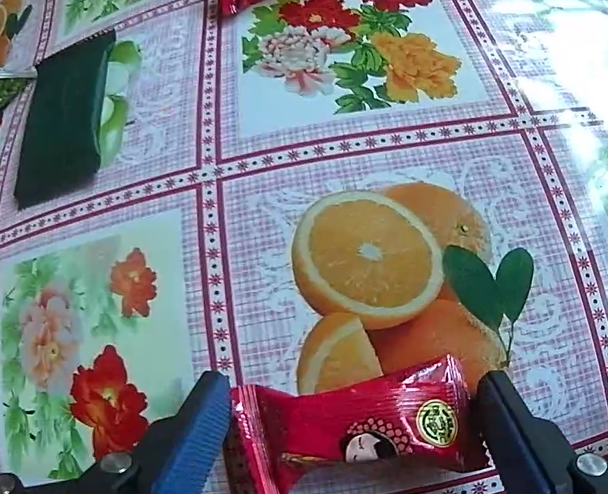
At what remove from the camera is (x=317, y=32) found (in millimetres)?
173

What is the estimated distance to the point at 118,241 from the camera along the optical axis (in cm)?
15.0

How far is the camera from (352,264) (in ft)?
0.436

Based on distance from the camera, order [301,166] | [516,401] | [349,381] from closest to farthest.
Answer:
[516,401], [349,381], [301,166]

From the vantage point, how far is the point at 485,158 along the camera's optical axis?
0.457ft

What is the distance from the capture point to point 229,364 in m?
0.128

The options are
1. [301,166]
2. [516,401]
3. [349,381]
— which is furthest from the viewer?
[301,166]

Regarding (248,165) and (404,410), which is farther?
(248,165)

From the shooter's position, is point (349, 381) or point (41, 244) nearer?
point (349, 381)

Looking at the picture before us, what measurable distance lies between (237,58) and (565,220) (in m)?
0.147

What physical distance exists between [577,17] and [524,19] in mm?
33

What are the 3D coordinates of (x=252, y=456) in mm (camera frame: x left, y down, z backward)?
(15, 57, -107)

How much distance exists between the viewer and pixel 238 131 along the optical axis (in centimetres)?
15.8

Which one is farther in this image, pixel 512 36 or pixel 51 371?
pixel 512 36

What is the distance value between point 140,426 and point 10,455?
0.070 metres

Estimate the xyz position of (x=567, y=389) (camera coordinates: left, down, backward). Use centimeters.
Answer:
(-8.0, 4.3, -10.7)

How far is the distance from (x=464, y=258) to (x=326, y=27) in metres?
0.119

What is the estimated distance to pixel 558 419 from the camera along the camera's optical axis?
0.342ft

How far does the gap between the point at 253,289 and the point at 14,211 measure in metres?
0.129

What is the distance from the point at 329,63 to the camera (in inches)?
6.48

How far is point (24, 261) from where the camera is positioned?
156 mm

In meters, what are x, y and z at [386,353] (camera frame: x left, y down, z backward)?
(-0.024, 0.031, -0.121)

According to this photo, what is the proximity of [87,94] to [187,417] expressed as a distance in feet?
0.508
